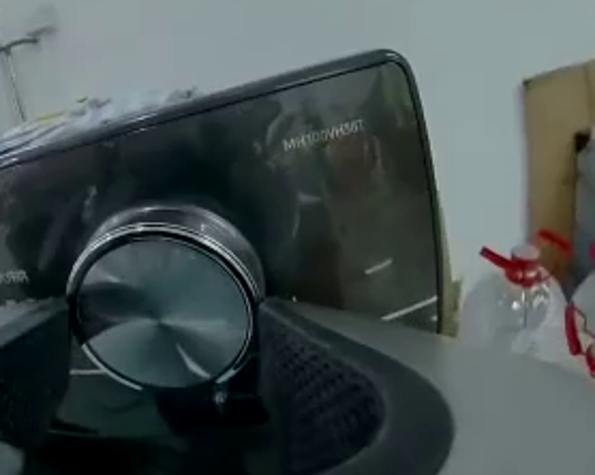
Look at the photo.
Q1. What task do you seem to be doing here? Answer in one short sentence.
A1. I seem to be reaching for or turning the round knob on an appliance's control panel.

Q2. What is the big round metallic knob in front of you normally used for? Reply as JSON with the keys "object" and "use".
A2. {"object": "round metallic knob", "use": "turning to choose a setting on the appliance"}

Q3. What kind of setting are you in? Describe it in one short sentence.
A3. I'm indoors by a pale wall, with clear plastic bottles and some brown cardboard-like material nearby.

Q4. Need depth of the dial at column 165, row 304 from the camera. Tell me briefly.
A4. Depth: 9.1 cm.

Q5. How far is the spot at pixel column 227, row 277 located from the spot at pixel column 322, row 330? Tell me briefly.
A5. ~2.9 cm

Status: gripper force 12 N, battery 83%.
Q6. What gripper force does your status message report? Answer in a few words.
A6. 12 N

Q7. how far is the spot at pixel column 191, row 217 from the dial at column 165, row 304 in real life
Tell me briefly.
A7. About 2.7 cm.

